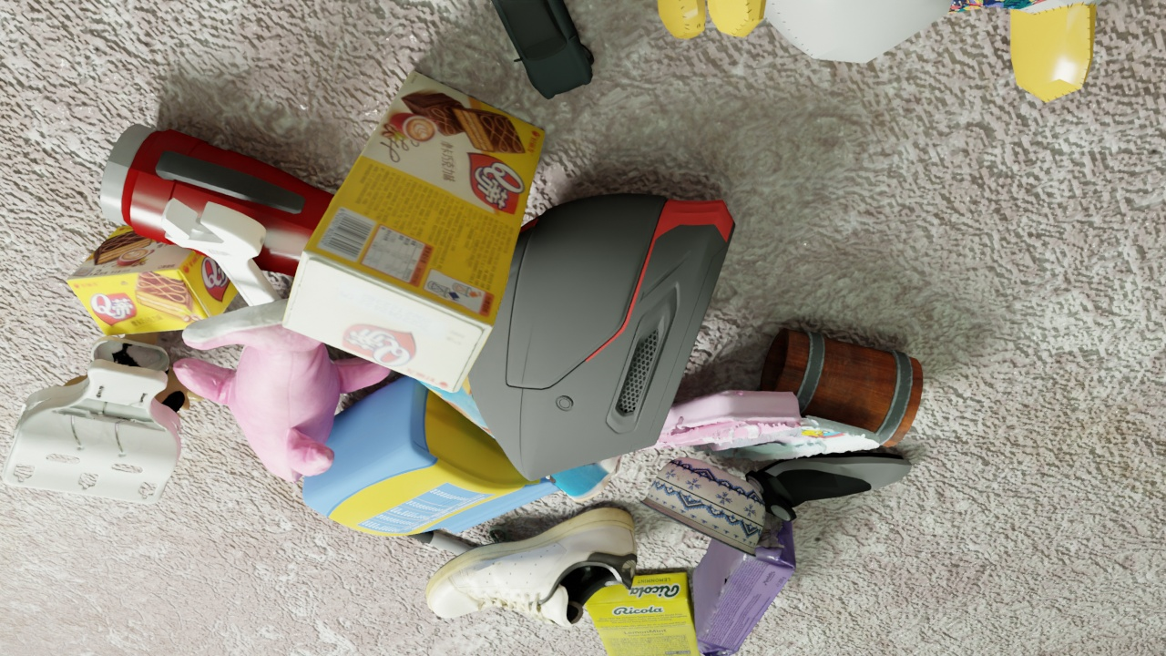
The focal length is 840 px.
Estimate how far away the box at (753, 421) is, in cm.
71.8
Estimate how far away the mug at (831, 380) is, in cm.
71.9
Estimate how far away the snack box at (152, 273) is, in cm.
69.9
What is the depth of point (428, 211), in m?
0.51
